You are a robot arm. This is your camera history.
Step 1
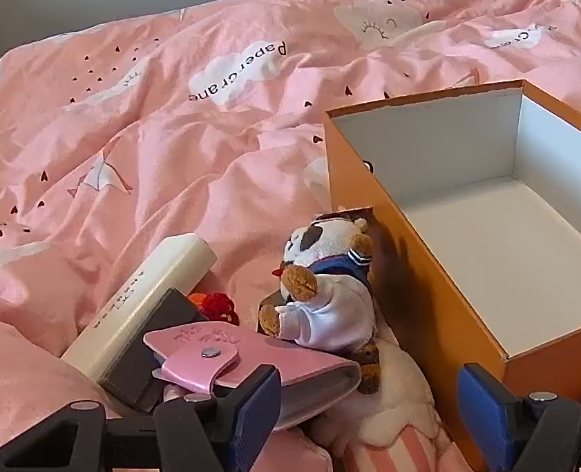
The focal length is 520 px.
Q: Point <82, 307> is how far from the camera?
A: Point <82, 307> sits about 416 mm away.
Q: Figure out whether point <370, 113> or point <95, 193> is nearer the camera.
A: Point <370, 113> is closest.
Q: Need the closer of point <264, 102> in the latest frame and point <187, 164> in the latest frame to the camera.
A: Point <187, 164> in the latest frame is nearer the lens.
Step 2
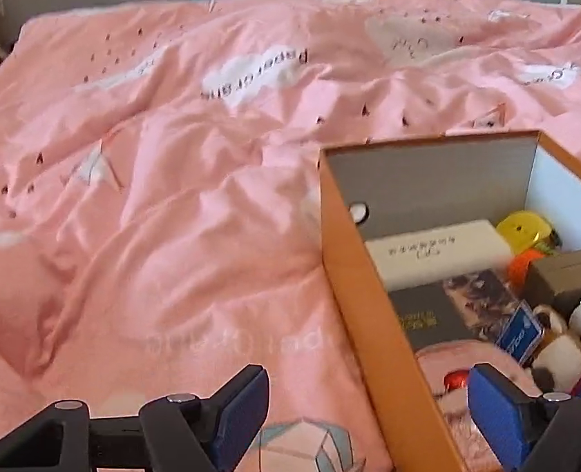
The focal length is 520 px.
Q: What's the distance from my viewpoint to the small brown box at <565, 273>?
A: It's about 353 mm away.
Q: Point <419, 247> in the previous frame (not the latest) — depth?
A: Approximately 288 mm.
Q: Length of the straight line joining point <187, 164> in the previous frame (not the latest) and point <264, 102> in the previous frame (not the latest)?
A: About 198 mm.
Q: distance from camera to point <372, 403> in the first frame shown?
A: 274 mm, roughly.
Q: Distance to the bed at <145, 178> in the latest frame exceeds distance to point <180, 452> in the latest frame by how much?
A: Just about 453 mm.
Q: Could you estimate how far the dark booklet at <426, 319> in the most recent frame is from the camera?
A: It's roughly 362 mm from the lens.
